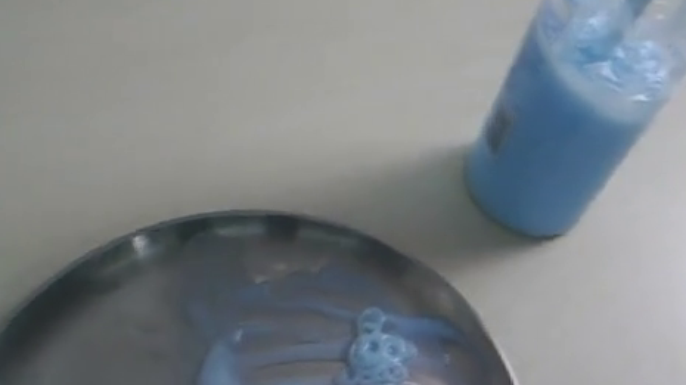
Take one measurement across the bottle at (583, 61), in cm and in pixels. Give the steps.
Actual span ≈ 7.7 cm
Endpoints: (531, 22), (654, 114)
Span in pixels = √((654 - 531)² + (114 - 22)²) = 154 px
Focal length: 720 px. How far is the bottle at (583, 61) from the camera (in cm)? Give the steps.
Distance = focal length · actual span / span in pixels = 720 · 7.7 / 154 = 36.0 cm
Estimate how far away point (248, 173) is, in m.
0.428
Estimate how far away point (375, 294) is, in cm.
39.8
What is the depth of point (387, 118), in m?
0.479
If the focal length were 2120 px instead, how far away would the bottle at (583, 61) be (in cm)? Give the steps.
Distance = focal length · actual span / span in pixels = 2120 · 7.7 / 154 = 106.0 cm
